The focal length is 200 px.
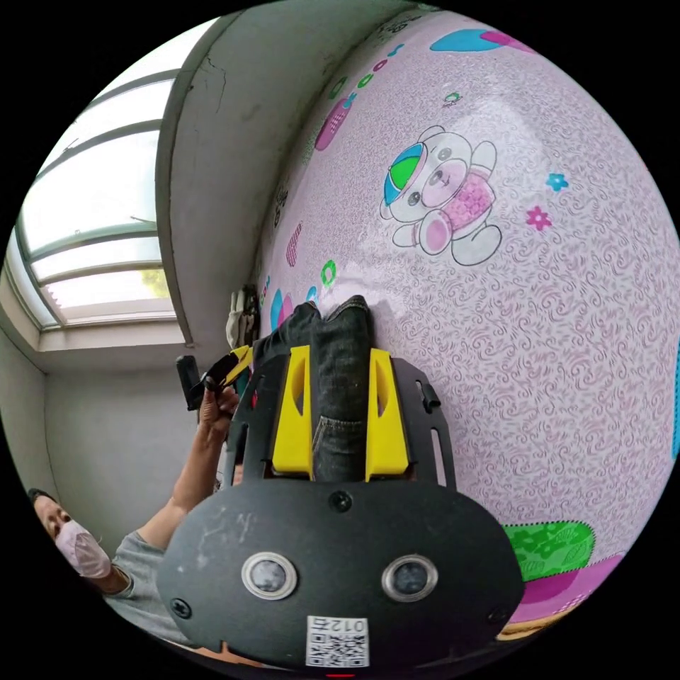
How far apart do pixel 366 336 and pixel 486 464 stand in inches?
5.71

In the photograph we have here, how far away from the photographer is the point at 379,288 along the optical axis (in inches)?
7.36

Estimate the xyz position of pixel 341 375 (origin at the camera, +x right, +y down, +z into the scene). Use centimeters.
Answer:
(0.2, 2.8, 18.3)

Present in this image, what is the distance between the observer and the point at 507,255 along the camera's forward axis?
0.086 metres

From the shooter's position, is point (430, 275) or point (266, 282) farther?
point (266, 282)

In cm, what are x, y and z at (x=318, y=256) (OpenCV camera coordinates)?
(-3.5, -14.4, 29.7)

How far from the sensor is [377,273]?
188 mm

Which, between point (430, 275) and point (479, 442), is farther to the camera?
point (430, 275)

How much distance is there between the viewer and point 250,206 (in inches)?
24.56

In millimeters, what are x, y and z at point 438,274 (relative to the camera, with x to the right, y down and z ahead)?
(73, -53, 132)

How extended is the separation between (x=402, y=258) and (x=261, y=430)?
16.5 centimetres

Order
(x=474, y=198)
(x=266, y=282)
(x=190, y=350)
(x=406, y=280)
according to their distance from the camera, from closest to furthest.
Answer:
(x=474, y=198) → (x=406, y=280) → (x=266, y=282) → (x=190, y=350)

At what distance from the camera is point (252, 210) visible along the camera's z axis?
25.43 inches

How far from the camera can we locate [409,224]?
14.7cm

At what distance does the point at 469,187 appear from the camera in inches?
3.76

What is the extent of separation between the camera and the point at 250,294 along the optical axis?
0.797 m

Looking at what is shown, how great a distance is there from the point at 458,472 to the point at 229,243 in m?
1.025

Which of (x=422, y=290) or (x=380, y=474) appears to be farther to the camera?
(x=422, y=290)

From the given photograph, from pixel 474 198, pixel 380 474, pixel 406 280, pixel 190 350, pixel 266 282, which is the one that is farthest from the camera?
pixel 190 350

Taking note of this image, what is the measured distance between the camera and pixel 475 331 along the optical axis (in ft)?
0.362

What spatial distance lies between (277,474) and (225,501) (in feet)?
0.068

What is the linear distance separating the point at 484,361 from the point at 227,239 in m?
0.979

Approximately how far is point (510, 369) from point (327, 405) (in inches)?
6.16
